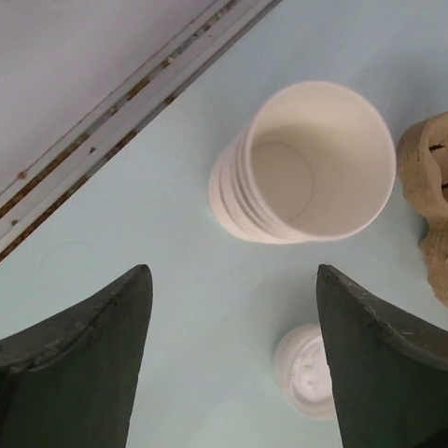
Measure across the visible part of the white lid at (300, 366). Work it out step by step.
Real span ~ 9.0 cm
Opposite edges: (293, 329), (311, 417)
Span in the image = sqrt((311 - 293)**2 + (417 - 329)**2) = 90 px
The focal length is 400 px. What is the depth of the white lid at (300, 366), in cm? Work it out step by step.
Depth = focal length * real span / span in the image = 400 * 9.0 / 90 = 40.0 cm
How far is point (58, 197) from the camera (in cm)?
41.6
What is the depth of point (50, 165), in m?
0.427
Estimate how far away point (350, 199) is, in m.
0.258
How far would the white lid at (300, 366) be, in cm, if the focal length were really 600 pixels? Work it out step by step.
Depth = focal length * real span / span in the image = 600 * 9.0 / 90 = 60.0 cm
